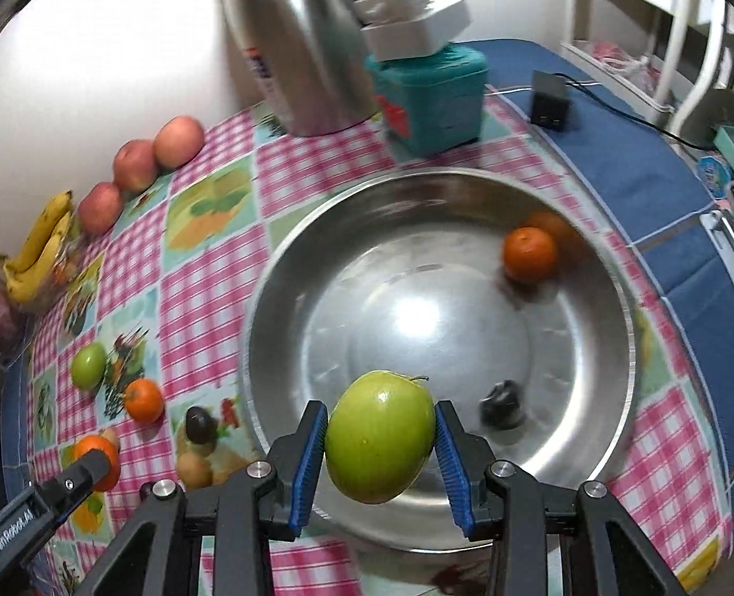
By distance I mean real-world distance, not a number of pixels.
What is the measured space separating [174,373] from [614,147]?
1.508ft

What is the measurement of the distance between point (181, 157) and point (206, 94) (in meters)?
0.103

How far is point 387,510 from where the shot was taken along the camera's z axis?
5.68 inches

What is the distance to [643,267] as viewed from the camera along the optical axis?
175 mm

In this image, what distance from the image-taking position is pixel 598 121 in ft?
0.802

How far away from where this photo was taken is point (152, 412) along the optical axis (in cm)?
19.5

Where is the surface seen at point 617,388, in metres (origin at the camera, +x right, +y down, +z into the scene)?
(0.136, 0.046, 0.129)

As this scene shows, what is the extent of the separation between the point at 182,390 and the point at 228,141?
1.002ft

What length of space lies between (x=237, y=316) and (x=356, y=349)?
0.099 metres

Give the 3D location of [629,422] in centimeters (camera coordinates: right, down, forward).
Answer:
(13.5, 6.0, 11.4)

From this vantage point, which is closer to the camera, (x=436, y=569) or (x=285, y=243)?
(x=436, y=569)

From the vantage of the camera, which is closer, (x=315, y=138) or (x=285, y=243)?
(x=285, y=243)

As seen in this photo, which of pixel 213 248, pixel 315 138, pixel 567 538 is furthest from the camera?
pixel 315 138

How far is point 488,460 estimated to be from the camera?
0.077 metres

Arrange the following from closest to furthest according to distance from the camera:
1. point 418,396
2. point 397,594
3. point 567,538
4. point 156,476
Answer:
point 567,538 < point 418,396 < point 397,594 < point 156,476

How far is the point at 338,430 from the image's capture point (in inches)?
3.94

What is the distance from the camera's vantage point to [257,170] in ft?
0.982

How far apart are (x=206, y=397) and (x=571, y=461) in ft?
0.795

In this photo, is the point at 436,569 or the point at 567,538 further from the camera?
the point at 436,569

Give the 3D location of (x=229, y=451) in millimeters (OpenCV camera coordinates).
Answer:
(-96, 103, 188)

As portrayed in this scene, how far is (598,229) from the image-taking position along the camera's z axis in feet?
0.642

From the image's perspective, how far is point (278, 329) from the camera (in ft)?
0.647

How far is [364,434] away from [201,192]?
325 millimetres
